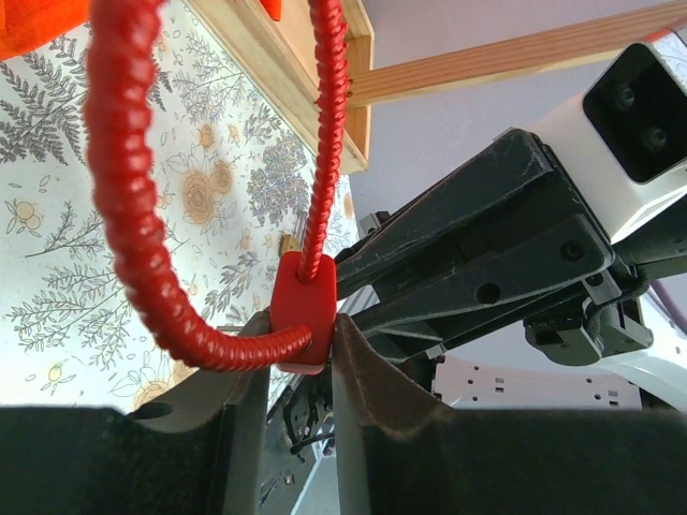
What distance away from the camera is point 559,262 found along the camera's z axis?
0.174 m

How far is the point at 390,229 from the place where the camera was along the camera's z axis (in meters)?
0.185

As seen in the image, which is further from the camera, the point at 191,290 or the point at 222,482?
the point at 191,290

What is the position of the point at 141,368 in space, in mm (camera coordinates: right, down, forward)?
(-142, 78, 313)

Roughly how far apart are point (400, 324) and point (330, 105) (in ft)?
0.374

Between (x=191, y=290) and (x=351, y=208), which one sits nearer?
(x=191, y=290)

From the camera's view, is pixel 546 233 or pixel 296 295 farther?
pixel 546 233

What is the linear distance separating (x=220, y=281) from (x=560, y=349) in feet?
0.889

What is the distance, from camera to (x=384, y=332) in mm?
188

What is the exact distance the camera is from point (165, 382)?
1.099ft

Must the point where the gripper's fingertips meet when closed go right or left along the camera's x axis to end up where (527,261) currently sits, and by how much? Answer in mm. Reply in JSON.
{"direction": "right", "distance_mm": 82}

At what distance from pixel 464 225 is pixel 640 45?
0.081 metres

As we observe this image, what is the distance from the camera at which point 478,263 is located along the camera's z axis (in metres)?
0.181

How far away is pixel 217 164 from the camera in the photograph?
1.337ft

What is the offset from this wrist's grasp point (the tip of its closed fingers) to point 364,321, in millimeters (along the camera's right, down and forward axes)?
(21, 4, 27)

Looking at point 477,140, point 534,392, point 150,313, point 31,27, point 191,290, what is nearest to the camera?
point 150,313

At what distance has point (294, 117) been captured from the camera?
525mm

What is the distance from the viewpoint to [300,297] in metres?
0.133

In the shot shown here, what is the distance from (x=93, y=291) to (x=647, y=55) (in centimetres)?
29.6

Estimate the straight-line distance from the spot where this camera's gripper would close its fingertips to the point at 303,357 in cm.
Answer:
2.2

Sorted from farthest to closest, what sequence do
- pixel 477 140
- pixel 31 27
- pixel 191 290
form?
pixel 477 140
pixel 191 290
pixel 31 27

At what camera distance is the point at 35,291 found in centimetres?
24.2

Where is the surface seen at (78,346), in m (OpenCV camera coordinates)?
(-0.161, 0.054, 0.267)

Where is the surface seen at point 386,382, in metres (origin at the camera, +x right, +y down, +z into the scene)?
(0.008, 0.024, 0.089)

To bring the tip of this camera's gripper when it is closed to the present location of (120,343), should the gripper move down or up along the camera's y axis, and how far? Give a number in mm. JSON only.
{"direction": "down", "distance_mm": 38}

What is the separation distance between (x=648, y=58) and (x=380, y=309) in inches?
4.77

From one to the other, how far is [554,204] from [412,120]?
58.2cm
